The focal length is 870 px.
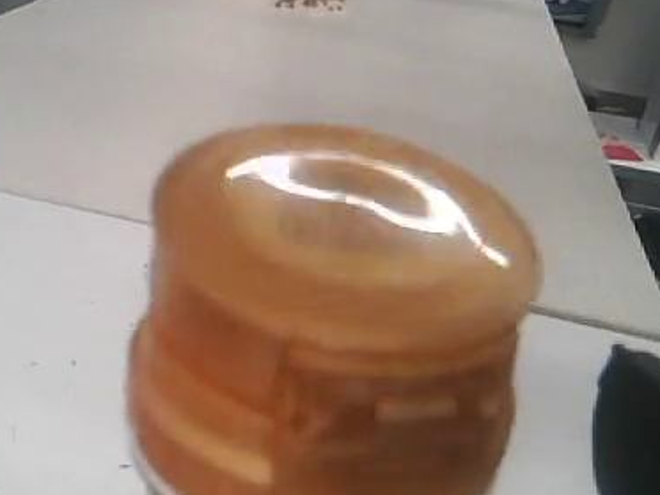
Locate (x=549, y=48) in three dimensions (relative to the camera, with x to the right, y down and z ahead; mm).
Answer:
(291, -266, 1181)

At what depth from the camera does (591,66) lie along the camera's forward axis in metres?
3.018

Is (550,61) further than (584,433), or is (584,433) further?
(550,61)

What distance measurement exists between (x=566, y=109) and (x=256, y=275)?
3.005 ft

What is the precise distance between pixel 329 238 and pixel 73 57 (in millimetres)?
858

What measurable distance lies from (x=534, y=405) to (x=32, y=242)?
30.5 cm

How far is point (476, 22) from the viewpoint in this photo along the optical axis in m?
1.266

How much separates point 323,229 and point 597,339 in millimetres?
477

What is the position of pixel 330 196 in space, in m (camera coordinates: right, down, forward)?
(0.000, -0.005, 0.089)

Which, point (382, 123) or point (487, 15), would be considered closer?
point (382, 123)

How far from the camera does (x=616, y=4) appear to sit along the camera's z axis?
2.934 meters

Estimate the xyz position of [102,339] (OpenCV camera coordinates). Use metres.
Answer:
(-0.119, 0.048, 0.452)

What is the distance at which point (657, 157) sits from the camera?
81.17 inches

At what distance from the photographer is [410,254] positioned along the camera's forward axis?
0.274 ft

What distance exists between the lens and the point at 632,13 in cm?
291.6

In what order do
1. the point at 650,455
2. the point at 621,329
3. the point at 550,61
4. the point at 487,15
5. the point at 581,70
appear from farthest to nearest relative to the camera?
the point at 581,70, the point at 487,15, the point at 550,61, the point at 621,329, the point at 650,455

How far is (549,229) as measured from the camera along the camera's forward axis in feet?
2.167

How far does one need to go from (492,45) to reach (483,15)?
18.7cm

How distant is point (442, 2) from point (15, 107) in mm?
823

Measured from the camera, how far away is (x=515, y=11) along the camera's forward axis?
1.370 metres

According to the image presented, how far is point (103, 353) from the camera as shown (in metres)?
0.442

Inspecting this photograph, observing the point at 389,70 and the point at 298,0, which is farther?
the point at 298,0

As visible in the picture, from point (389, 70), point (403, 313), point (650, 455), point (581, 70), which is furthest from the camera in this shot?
point (581, 70)
